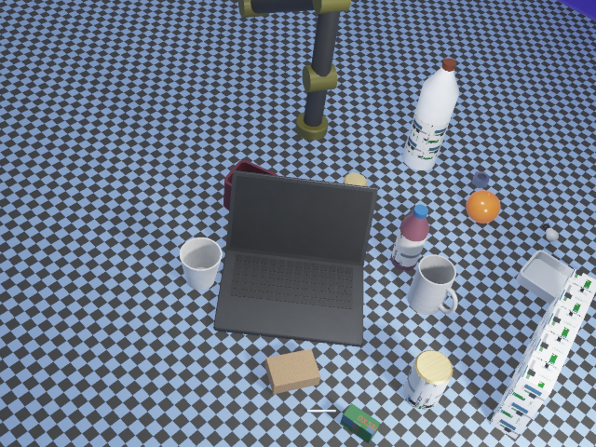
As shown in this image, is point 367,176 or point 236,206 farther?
point 367,176

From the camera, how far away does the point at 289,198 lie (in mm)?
1592

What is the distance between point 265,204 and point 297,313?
245mm

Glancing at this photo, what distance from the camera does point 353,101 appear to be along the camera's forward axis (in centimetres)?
205.6

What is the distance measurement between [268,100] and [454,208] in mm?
590

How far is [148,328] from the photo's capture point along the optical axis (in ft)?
4.959

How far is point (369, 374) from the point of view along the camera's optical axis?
149.6 cm

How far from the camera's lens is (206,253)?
1.594 metres

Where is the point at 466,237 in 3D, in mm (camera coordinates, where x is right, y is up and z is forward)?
(403, -35, 1769)

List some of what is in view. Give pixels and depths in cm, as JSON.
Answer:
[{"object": "box", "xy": [359, 423], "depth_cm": 138.1}, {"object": "mug", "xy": [429, 292], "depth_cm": 155.0}]

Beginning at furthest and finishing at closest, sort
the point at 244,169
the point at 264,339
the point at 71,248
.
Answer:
the point at 244,169 > the point at 71,248 > the point at 264,339

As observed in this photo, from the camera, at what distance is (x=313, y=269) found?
164.1 centimetres

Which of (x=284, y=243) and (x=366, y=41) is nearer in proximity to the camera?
(x=284, y=243)

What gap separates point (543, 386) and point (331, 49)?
0.900 meters

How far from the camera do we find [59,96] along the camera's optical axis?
1941 mm

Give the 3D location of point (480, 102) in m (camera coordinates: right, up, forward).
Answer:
(0.522, 0.346, 2.115)

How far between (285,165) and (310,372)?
607 mm

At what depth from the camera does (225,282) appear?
1592mm
